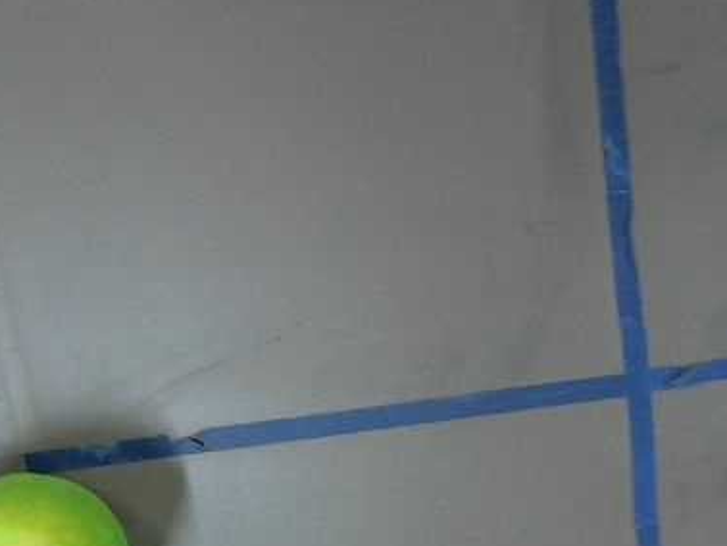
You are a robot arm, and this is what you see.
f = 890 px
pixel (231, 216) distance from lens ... 34.2 centimetres
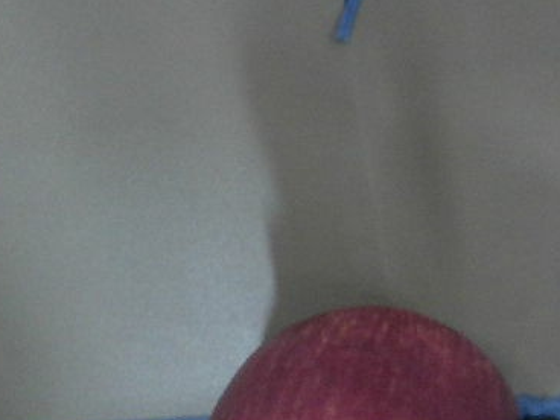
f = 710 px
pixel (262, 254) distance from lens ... 18.0 centimetres
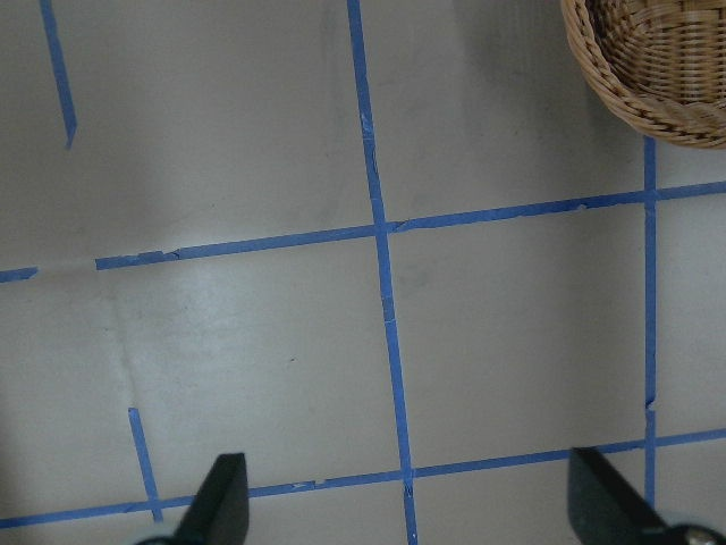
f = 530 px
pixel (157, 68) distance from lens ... 42.5 centimetres
